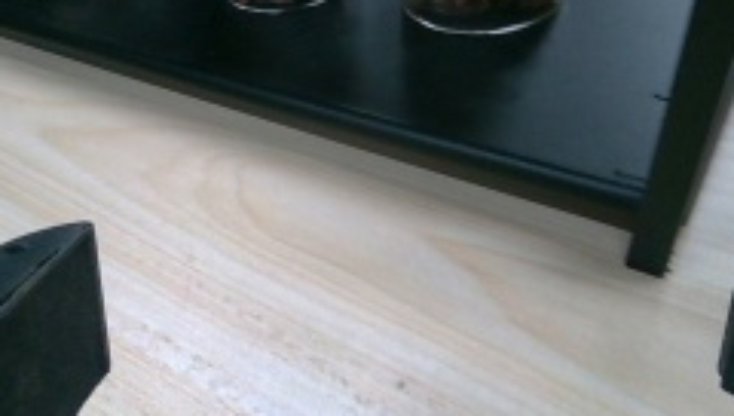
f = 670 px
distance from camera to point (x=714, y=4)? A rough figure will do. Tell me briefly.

About 0.12 m from the camera.

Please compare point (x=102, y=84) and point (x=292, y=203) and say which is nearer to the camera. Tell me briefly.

Point (x=292, y=203) is in front.

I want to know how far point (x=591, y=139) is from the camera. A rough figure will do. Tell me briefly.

About 0.20 m.

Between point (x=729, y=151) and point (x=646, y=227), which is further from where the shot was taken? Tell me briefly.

Point (x=729, y=151) is further.

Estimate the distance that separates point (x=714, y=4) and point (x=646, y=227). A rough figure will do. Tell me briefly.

That's roughly 0.06 m.

